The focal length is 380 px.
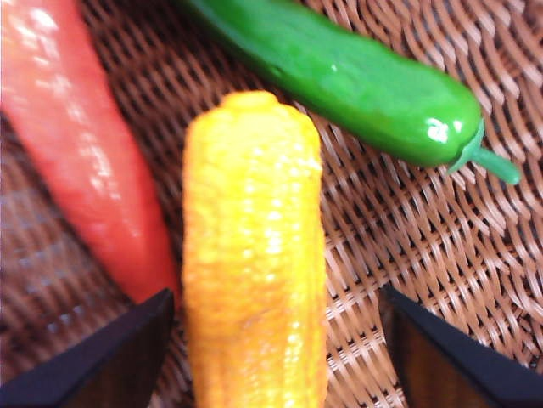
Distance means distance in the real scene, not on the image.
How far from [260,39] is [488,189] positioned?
0.106m

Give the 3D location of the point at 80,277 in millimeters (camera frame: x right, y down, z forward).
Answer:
(-75, 28, 146)

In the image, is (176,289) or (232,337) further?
(176,289)

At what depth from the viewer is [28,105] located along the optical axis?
120mm

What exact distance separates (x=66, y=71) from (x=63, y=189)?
3.8 cm

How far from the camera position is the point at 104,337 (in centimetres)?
9.0

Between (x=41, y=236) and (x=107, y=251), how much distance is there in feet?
0.110

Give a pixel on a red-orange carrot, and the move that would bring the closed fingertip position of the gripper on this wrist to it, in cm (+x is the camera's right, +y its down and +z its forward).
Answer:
(76, 161), offset (-6.6, -4.4, 0.3)

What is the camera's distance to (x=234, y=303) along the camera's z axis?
0.111m

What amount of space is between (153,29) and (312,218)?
0.107m

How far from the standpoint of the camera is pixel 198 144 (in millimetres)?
114

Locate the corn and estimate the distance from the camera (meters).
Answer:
(254, 255), 0.110 meters

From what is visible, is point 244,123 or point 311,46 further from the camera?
point 311,46

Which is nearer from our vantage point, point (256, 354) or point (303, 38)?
point (256, 354)

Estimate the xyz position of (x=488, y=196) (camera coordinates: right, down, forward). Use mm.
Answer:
(83, -3, 153)

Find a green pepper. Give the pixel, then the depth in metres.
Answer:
[355,76], 0.135 metres

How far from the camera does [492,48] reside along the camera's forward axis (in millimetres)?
135

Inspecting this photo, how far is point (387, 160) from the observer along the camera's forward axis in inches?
6.38

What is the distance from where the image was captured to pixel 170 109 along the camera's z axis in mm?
160

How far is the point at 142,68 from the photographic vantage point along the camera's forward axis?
0.160 metres
